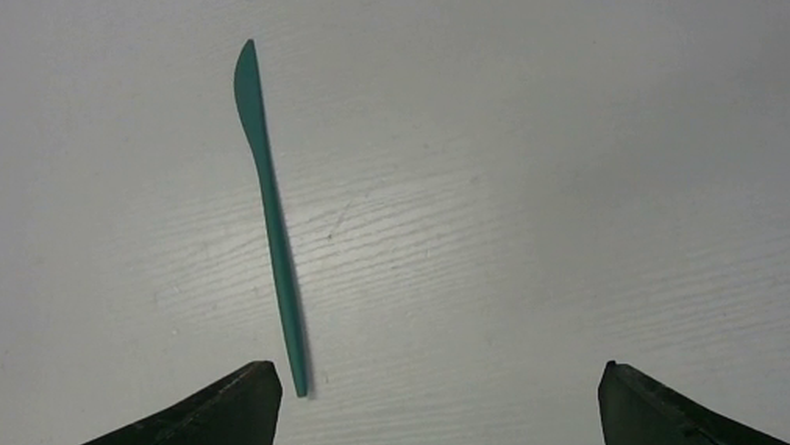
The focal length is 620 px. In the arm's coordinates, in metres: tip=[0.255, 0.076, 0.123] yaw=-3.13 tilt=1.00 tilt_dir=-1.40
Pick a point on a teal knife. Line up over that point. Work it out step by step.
Teal knife: at (247, 67)
Going straight down, the gripper lands at: (507, 373)
Offset right in the image ≈ -0.132 m
Offset up in the image ≈ 0.158 m
Image right, in the arm's axes = (cos(yaw), sin(yaw)) = (cos(-3.13), sin(-3.13)) = (-1.000, -0.012)
Image up, in the arm's axes = (-sin(yaw), cos(yaw)) = (0.012, -1.000)
Move = offset right * image right + offset up * image up = -0.132 * (-1.000, -0.012) + 0.158 * (0.012, -1.000) = (0.134, -0.156) m
Target = tip + move = (0.255, 0.076) + (0.134, -0.156) = (0.389, -0.080) m
Distance to move = sqrt(0.134^2 + (-0.156)^2) = 0.206 m
Lined up before the move (within 0.02 m)? 0.206 >= 0.02, so no
